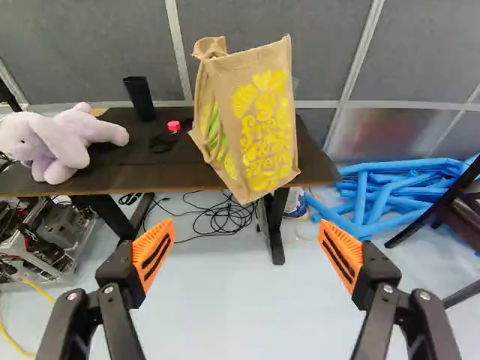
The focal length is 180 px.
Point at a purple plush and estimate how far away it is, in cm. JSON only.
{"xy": [60, 142], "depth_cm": 48.3}
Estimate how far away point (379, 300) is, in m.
0.099
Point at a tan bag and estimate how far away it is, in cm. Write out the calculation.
Position in the image: (259, 128)
Endpoints: (237, 52), (247, 203)
Apparent size = √((247 − 237)² + (203 − 52)²) = 151 px
Physical size ≈ 34.8 cm
Depth = focal length × physical size / apparent size = 180 × 34.8 / 151 = 41.5 cm
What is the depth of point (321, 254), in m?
1.051
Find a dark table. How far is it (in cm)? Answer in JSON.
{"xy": [105, 169], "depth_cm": 56.3}
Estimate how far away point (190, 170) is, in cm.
57.1
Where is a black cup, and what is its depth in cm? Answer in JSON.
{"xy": [139, 97], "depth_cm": 72.5}
